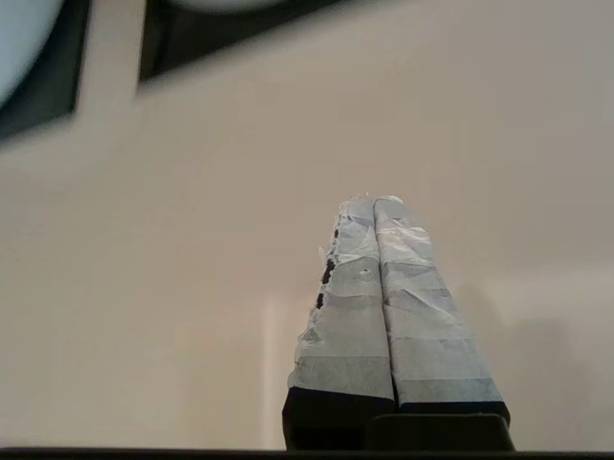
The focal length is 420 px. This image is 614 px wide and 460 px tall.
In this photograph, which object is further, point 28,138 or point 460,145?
point 28,138

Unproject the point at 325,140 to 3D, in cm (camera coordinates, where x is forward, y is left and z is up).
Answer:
(26.8, -1.2, 5.7)

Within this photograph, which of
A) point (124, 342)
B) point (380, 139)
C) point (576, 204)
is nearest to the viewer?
point (576, 204)

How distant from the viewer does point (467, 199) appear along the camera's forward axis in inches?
8.47

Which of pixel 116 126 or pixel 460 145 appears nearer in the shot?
pixel 460 145

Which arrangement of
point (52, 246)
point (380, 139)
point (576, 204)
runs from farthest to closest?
point (52, 246) > point (380, 139) > point (576, 204)

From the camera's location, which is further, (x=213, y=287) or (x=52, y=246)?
(x=52, y=246)

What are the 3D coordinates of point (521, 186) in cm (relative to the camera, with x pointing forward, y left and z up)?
(20.4, -11.0, 2.2)

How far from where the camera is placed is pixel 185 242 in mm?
303

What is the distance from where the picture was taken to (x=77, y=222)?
36.9cm

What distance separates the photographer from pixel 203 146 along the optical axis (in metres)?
0.32

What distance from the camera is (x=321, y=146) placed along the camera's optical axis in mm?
268

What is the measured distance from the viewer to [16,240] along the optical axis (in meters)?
0.40

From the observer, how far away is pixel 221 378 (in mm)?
260

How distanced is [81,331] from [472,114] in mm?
319

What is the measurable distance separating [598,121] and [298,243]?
17.4 cm

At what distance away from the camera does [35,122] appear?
0.44 m

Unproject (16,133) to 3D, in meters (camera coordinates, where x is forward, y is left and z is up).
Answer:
(0.452, 0.299, 0.100)

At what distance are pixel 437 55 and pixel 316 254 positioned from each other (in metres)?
0.14

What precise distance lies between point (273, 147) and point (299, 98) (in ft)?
0.13

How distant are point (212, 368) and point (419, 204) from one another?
0.537 feet

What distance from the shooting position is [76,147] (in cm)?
39.7

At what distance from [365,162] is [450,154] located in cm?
5.1
